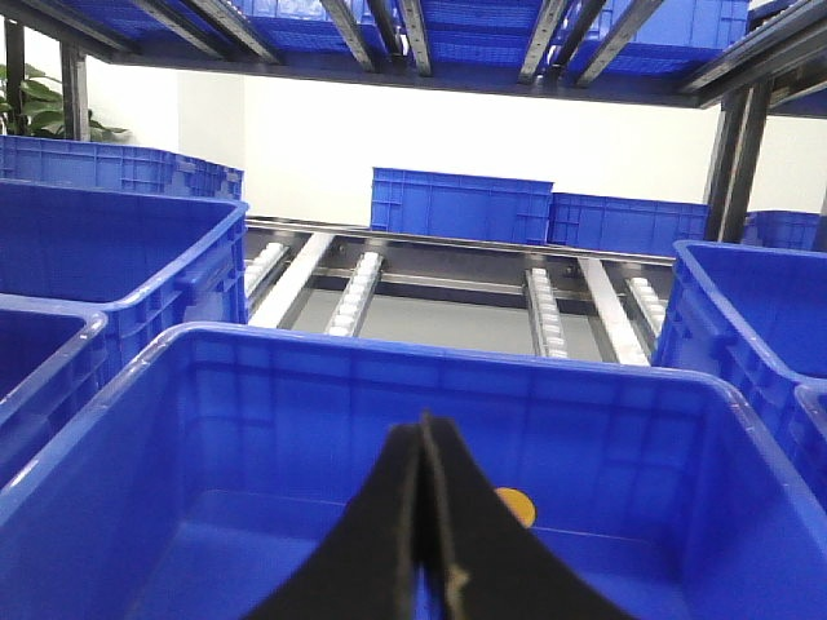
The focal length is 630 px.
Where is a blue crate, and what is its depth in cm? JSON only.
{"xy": [418, 203], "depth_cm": 154.2}
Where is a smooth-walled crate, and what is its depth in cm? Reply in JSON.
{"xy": [211, 465], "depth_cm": 54.8}
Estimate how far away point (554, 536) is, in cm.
53.5
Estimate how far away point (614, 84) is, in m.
2.06
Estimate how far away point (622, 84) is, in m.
2.06
